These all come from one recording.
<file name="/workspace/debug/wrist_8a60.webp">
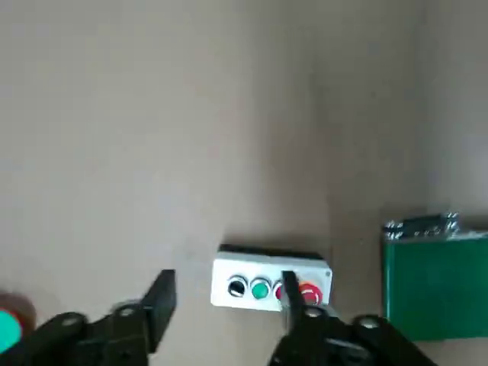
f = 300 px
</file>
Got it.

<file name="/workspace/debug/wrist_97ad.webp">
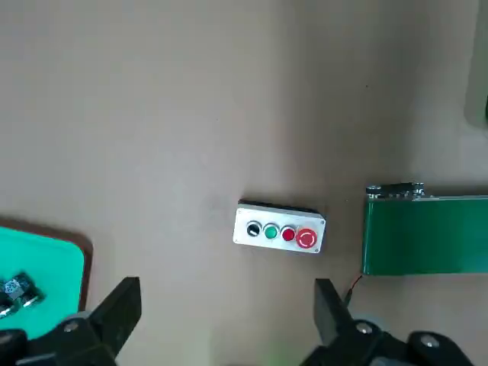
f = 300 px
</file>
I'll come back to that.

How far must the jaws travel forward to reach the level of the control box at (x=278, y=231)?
Roughly 393 mm.
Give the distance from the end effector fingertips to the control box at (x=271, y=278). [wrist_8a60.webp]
About 280 mm.
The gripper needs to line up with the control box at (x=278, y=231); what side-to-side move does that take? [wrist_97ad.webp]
63 mm to the right, roughly.
